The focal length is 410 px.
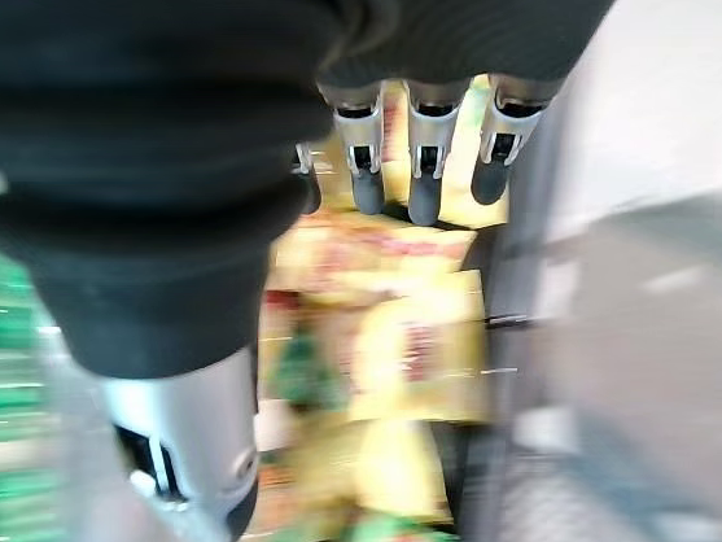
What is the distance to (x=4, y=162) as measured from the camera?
0.149 feet

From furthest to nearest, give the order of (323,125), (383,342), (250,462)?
1. (383,342)
2. (250,462)
3. (323,125)

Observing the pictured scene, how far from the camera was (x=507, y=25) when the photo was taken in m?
0.073

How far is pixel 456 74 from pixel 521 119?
0.057 m

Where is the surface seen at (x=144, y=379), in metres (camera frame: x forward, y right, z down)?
(0.065, -0.035, 0.018)

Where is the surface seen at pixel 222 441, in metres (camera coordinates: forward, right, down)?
(0.077, -0.027, 0.033)

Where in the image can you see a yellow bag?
(415,352)

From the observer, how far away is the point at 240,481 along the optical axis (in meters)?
0.085

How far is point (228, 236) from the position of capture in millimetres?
57

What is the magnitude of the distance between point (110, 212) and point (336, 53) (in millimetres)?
40

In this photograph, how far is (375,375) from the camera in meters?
0.489

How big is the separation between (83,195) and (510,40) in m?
0.073

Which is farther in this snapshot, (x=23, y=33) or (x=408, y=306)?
(x=408, y=306)

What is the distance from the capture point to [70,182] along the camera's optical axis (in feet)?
0.154

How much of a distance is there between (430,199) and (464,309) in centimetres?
36.1

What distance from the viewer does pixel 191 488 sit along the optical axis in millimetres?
78

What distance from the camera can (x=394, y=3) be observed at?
2.51 inches

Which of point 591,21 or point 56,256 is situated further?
point 591,21
